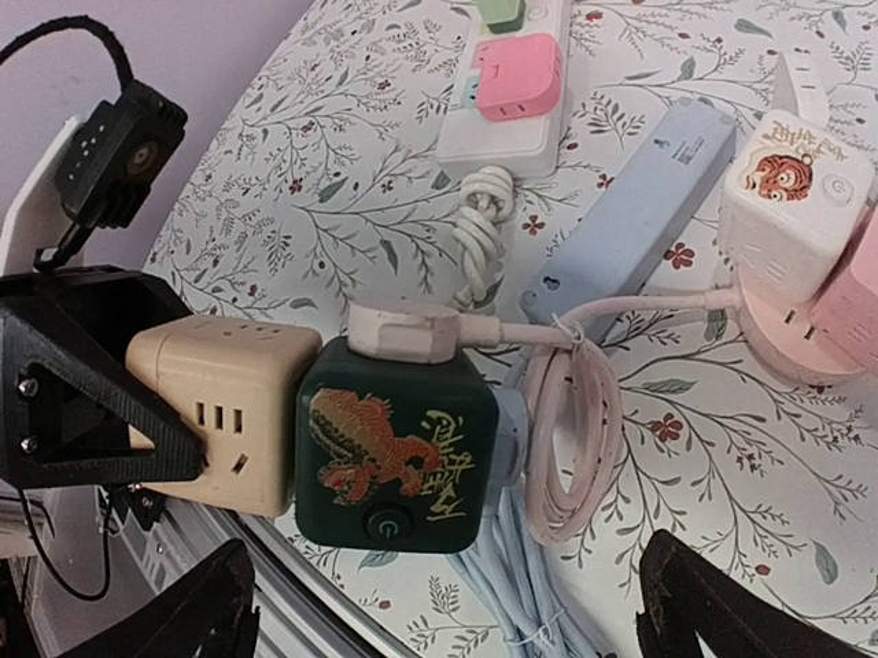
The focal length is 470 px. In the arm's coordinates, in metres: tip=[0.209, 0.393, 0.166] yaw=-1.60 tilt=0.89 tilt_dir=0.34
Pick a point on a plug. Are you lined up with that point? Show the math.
Plug: at (229, 373)
Spot straight below the gripper: (537, 537)
Error right in the image ≈ -0.062 m
Error up in the image ≈ 0.049 m
Image right, in the arm's axes = (cos(yaw), sin(yaw)) = (cos(-1.60), sin(-1.60)) = (-0.029, -1.000)
Image up, in the arm's axes = (-sin(yaw), cos(yaw)) = (1.000, -0.029)
Move = error right × image right + error up × image up = -0.062 × (-0.029, -1.000) + 0.049 × (1.000, -0.029) = (0.051, 0.061) m
Target = tip + move = (0.209, 0.393) + (0.051, 0.061) = (0.260, 0.454) m
Distance to move = √(0.051² + 0.061²) = 0.080 m
Lined up (within 0.02 m)? 0.080 ≥ 0.02, so no
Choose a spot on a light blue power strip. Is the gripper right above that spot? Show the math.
Light blue power strip: at (620, 240)
Spot straight below the gripper: (537, 537)
Error right in the image ≈ 0.049 m
Error up in the image ≈ 0.139 m
Image right, in the arm's axes = (cos(yaw), sin(yaw)) = (cos(-1.60), sin(-1.60)) = (-0.029, -1.000)
Image up, in the arm's axes = (-sin(yaw), cos(yaw)) = (1.000, -0.029)
Move = error right × image right + error up × image up = 0.049 × (-0.029, -1.000) + 0.139 × (1.000, -0.029) = (0.138, -0.053) m
Target = tip + move = (0.209, 0.393) + (0.138, -0.053) = (0.347, 0.340) m
Distance to move = √(0.138² + (-0.053)²) = 0.148 m
Lined up (within 0.02 m)? 0.148 ≥ 0.02, so no
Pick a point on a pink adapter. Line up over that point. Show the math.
Pink adapter: at (523, 78)
Spot straight below the gripper: (537, 537)
Error right in the image ≈ 0.016 m (as if seen from straight overhead; perspective puts the point's pixel left of the landing spot)
Error up in the image ≈ 0.256 m
Image right, in the arm's axes = (cos(yaw), sin(yaw)) = (cos(-1.60), sin(-1.60)) = (-0.029, -1.000)
Image up, in the arm's axes = (-sin(yaw), cos(yaw)) = (1.000, -0.029)
Move = error right × image right + error up × image up = 0.016 × (-0.029, -1.000) + 0.256 × (1.000, -0.029) = (0.256, -0.023) m
Target = tip + move = (0.209, 0.393) + (0.256, -0.023) = (0.465, 0.370) m
Distance to move = √(0.256² + (-0.023)²) = 0.257 m
Already lined up (within 0.02 m)? 0.257 ≥ 0.02, so no
